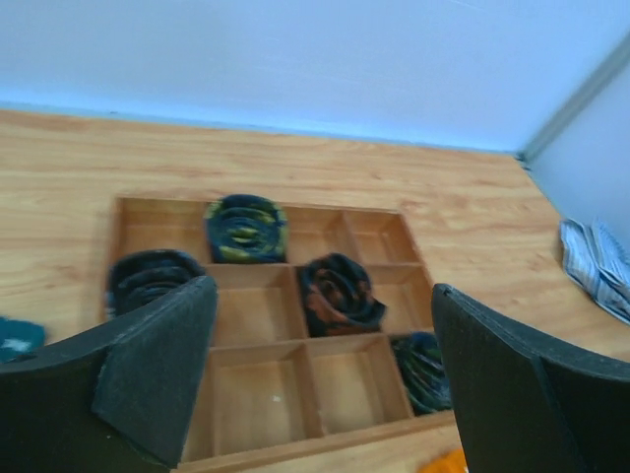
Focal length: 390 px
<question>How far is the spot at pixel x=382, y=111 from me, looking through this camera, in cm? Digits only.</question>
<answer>67.7</answer>
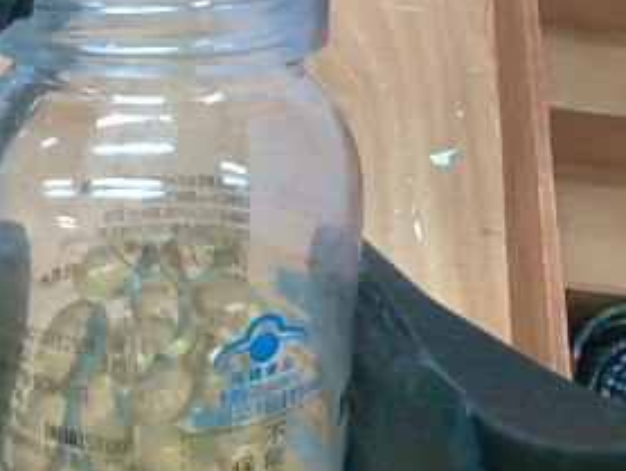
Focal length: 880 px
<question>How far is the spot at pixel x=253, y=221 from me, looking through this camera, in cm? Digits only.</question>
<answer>9.1</answer>
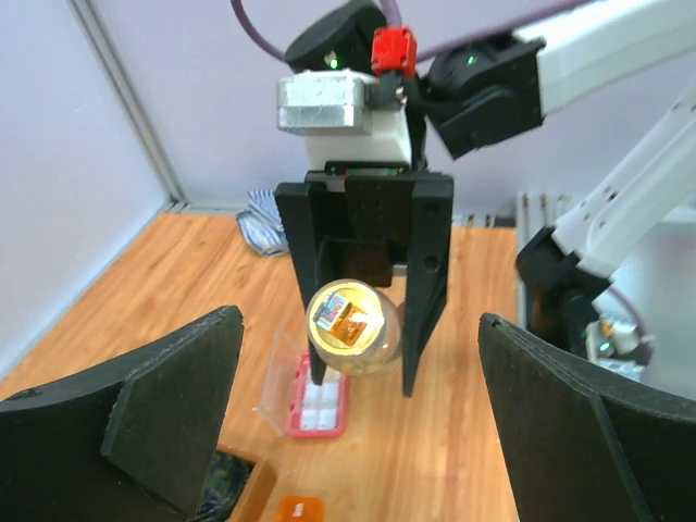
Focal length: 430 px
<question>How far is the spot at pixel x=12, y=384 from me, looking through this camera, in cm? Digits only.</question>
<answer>60.1</answer>
